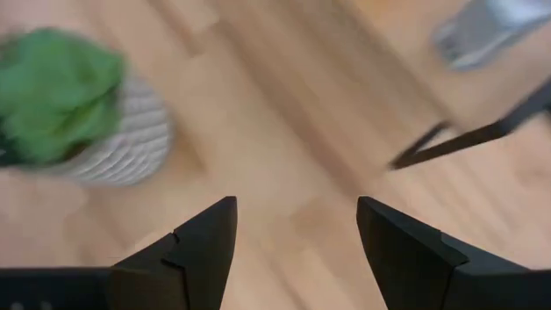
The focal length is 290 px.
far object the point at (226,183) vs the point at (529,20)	the point at (226,183)
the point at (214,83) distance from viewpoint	0.374 m
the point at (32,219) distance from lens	0.344 m
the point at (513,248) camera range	0.335 m
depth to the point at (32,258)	0.335 m
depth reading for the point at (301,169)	0.353 m
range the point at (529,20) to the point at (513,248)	0.290 m
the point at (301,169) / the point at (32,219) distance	0.335 m
